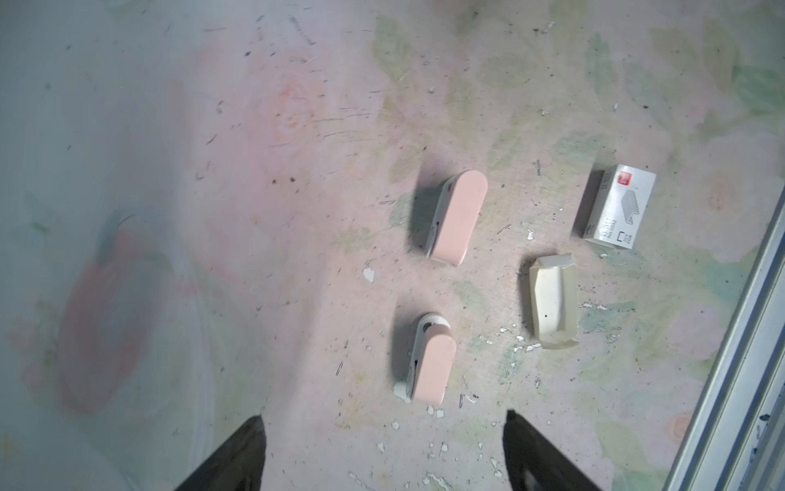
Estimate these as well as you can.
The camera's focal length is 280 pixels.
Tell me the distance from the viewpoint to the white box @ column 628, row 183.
Roughly 0.210 metres.

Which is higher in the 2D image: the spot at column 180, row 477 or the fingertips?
The fingertips.

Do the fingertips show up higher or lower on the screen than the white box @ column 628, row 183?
Lower.

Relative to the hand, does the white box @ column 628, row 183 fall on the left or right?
Right.

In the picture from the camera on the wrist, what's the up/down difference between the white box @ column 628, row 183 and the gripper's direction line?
Up 0.047 metres.

